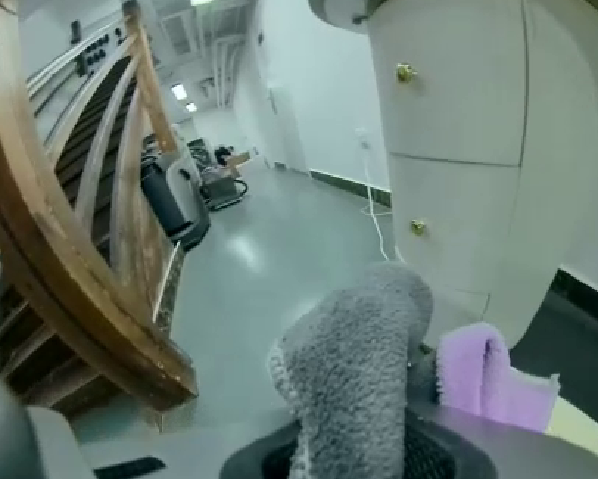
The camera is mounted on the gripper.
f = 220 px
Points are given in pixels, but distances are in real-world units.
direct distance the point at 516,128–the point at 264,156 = 467.1 cm
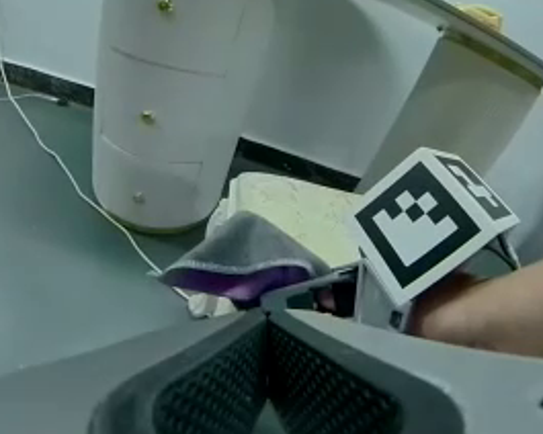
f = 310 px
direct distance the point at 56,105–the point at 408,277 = 139.6 cm
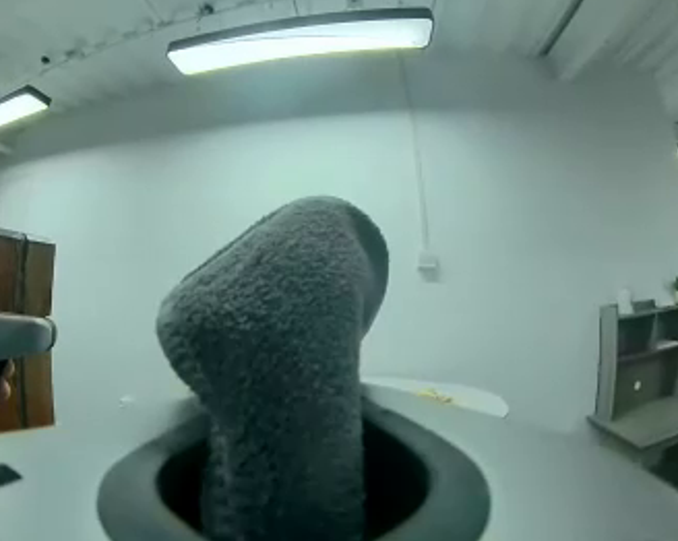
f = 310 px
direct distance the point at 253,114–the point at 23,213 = 215.1 cm
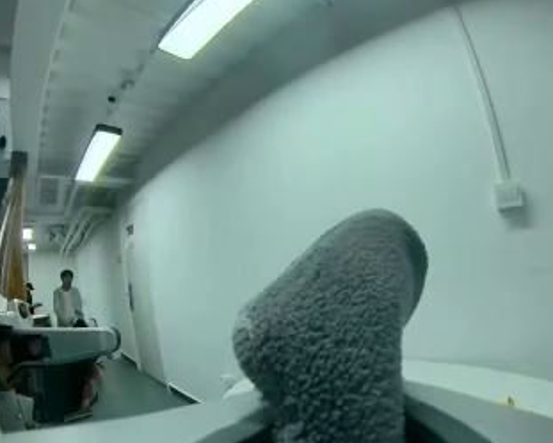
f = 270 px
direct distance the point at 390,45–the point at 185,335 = 246.8 cm
